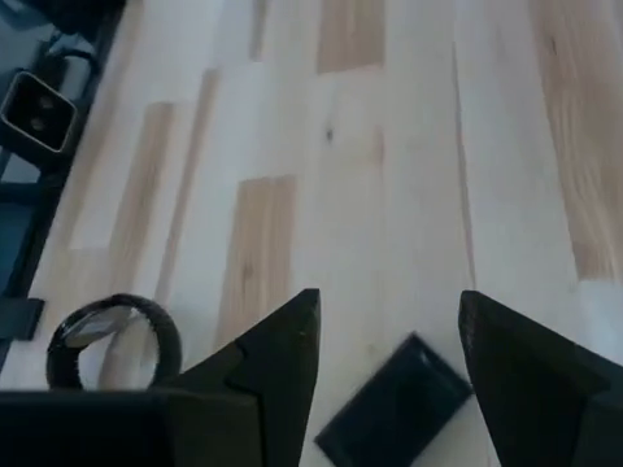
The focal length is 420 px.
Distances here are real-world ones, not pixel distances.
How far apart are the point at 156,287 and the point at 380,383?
14.5 cm

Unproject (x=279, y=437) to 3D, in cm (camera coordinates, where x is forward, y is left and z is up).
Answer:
(7.1, 0.5, -3.4)

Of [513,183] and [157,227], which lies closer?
[513,183]

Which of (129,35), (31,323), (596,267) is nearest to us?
(596,267)

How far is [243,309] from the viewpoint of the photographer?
226mm

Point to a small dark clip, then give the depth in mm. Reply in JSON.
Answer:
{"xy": [11, 319], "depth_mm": 272}

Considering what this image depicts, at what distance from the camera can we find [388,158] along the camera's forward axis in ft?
0.763

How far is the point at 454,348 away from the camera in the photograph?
181mm

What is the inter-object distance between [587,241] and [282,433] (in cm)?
17.0

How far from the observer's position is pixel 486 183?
0.207 metres

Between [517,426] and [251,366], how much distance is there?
4.9cm

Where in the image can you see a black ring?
(114, 339)

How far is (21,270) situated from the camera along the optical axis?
295 millimetres

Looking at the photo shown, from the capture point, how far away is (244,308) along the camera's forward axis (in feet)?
0.742

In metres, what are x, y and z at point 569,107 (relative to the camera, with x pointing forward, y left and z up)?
(0.208, -0.134, 0.066)

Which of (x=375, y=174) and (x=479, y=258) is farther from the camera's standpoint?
(x=375, y=174)

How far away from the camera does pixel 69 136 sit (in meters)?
0.322

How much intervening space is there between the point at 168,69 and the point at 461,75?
0.218m

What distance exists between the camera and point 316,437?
173mm
